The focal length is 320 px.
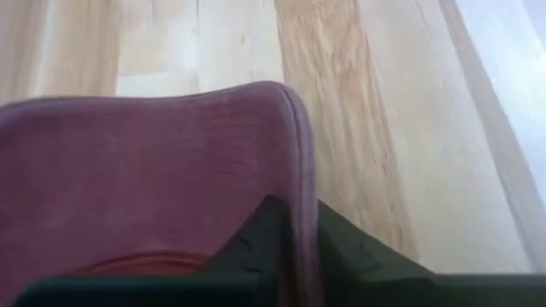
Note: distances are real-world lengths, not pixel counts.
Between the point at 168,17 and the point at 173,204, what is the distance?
10.4cm

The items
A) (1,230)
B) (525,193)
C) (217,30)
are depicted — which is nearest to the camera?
(1,230)

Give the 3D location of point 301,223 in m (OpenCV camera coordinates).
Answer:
(0.008, 0.020, 0.090)

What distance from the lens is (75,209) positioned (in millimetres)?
127

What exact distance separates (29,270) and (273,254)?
0.370ft

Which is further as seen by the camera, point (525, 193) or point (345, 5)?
point (345, 5)

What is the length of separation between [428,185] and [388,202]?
0.066ft

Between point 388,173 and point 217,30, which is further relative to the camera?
point 217,30

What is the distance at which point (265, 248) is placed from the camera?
68 millimetres

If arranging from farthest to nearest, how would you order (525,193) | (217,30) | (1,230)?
(217,30)
(525,193)
(1,230)

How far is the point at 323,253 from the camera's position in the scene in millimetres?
79

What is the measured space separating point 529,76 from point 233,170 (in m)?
0.153

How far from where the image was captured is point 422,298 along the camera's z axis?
0.040 m

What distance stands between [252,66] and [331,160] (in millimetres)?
62

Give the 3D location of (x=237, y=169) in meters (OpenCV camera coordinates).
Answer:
(-0.015, 0.007, 0.133)

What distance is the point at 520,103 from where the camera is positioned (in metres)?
0.155

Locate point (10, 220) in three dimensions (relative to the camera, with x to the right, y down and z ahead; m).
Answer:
(-0.105, 0.027, 0.122)

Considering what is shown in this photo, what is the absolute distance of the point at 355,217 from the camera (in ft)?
0.452

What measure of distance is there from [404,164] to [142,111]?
12.0 cm

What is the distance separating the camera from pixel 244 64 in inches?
6.35

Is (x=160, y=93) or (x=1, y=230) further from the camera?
(x=160, y=93)

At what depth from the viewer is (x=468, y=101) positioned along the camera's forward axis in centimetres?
15.5

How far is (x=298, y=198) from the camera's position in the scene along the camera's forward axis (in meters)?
0.094
